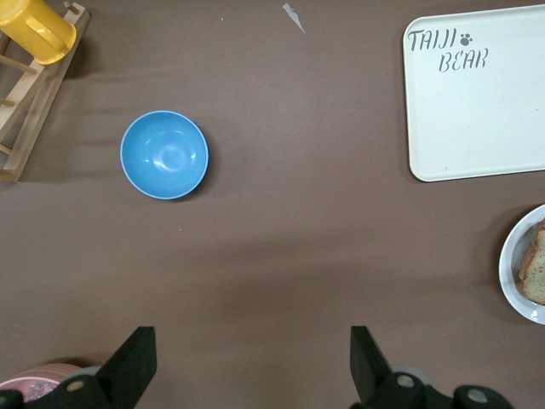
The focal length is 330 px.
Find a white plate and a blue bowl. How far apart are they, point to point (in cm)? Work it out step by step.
White plate: at (519, 239), depth ≈ 56.8 cm
Blue bowl: at (163, 146), depth ≈ 54.0 cm
Gap across the image ≈ 62.7 cm
Depth gap = 56.8 - 54.0 = 2.8 cm
Straight-line distance = sqrt(gap across the image^2 + depth gap^2) = sqrt(62.7^2 + 2.8^2) = 62.8 cm
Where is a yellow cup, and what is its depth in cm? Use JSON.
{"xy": [29, 21], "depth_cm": 42.5}
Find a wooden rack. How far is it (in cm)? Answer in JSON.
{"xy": [35, 91], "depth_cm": 50.2}
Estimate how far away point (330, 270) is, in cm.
58.2
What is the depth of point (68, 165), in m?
0.555
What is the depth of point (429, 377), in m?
0.608
